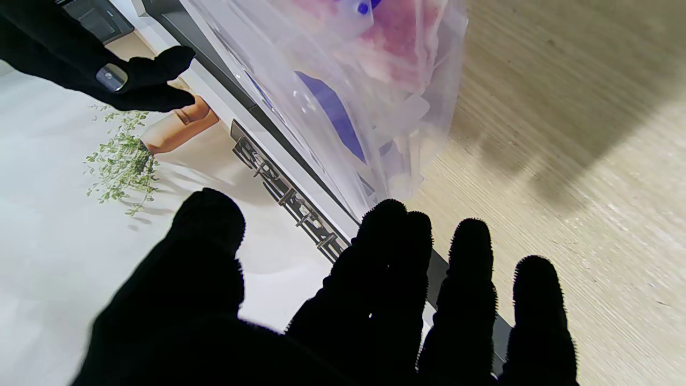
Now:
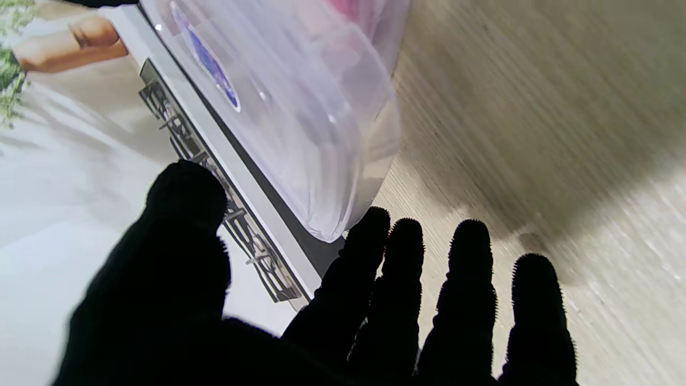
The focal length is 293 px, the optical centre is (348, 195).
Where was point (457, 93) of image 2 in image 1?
[535, 104]
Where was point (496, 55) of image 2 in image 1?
[572, 66]
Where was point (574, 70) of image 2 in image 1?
[667, 70]
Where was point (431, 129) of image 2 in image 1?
[511, 139]
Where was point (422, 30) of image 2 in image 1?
[485, 53]
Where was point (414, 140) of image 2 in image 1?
[495, 151]
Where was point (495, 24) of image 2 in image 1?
[566, 39]
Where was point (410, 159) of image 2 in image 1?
[494, 168]
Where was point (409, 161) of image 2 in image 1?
[492, 170]
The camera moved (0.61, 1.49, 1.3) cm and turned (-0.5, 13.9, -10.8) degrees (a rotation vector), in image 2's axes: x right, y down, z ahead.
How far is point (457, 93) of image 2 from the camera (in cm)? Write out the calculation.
Same point in image 1: (535, 104)
Lens distortion: small
Without the rotation = (535, 104) rotated by (0.5, -13.9, 10.8) degrees = (459, 138)
Disparity in y = 138 − 93 = 45 px
Pixels from centre = 138 − 195 = -57 px
Depth = (focal length × move down − pixels from centre × move ahead) / disparity = (293 × 1.49 − (-57) × 1.3) / 45 = (436.57 − (-74.1)) / 45 = 510.67 / 45 = 11.3 cm
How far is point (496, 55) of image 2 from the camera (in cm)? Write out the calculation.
Same point in image 1: (572, 66)
Lens distortion: small
Without the rotation = (572, 66) rotated by (0.5, -13.9, 10.8) degrees = (493, 113)
Disparity in y = 113 − 55 = 58 px
Pixels from centre = 113 − 195 = -82 px
Depth = (focal length × move down − pixels from centre × move ahead) / disparity = (293 × 1.49 − (-82) × 1.3) / 58 = (436.57 − (-106.6)) / 58 = 543.17 / 58 = 9.4 cm
